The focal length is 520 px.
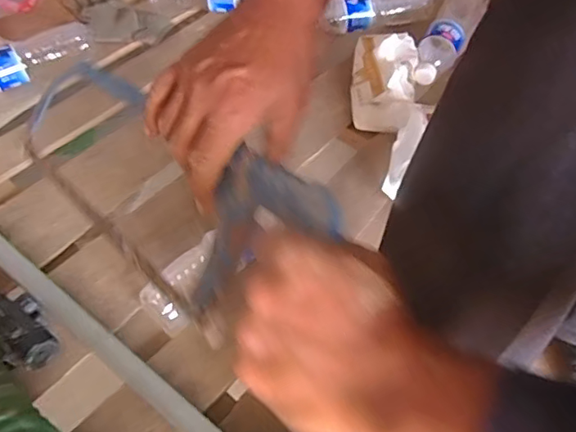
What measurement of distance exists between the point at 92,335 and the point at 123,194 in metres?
0.23

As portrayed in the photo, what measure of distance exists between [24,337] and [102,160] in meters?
0.30

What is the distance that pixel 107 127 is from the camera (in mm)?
848

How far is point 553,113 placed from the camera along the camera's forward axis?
0.21 meters

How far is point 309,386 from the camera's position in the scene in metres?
0.26

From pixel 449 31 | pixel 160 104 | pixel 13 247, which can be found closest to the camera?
pixel 160 104

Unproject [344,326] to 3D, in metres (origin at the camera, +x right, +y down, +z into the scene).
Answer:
(0.028, 0.054, 0.258)

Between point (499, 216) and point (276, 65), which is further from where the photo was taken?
point (276, 65)

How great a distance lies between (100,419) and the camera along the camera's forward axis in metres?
0.55

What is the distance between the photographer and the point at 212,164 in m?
0.35

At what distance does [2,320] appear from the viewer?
0.57 m

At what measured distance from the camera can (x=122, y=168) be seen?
76.4 cm

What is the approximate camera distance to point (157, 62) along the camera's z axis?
949 millimetres

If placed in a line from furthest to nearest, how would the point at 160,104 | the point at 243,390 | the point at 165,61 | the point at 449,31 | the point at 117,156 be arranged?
the point at 165,61 → the point at 449,31 → the point at 117,156 → the point at 243,390 → the point at 160,104

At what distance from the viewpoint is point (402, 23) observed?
95.3cm

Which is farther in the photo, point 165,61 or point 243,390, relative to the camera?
point 165,61

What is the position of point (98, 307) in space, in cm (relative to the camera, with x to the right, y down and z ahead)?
(-23.0, 11.1, 63.4)

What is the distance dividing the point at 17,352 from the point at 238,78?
407mm

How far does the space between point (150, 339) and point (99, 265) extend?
0.12m

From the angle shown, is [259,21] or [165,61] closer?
[259,21]

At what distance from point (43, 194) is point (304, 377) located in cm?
59.8

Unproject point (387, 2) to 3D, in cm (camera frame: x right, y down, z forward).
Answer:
(17.9, -38.6, 94.1)

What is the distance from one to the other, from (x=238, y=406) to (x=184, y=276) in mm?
173
